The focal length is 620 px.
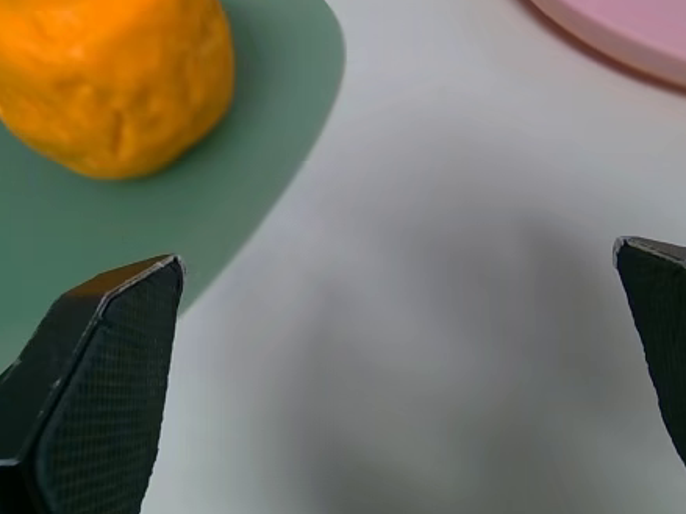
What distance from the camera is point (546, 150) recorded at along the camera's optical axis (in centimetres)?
19.0

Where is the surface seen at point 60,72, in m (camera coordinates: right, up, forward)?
(-0.063, 0.041, 0.135)

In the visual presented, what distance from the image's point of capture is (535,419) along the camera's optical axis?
0.14 metres

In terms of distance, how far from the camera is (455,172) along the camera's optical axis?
0.19 meters

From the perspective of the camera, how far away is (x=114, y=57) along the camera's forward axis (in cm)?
13.6

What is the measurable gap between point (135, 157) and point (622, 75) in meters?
0.16

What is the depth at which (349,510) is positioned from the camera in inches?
5.45

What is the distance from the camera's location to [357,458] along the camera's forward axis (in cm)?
14.4

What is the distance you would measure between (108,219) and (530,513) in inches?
5.15

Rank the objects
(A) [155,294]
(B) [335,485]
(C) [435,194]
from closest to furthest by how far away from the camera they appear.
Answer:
1. (A) [155,294]
2. (B) [335,485]
3. (C) [435,194]

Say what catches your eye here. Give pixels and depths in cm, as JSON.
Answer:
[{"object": "orange fruit", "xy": [99, 36], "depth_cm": 13.3}]

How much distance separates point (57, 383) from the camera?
62 mm

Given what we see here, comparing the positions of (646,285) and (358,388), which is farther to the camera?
(358,388)

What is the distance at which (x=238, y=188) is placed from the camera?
0.593ft

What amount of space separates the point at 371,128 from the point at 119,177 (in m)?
0.08

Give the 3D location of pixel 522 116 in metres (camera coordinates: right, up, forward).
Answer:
(0.058, 0.045, 0.197)

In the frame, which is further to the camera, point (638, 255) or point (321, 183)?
point (321, 183)
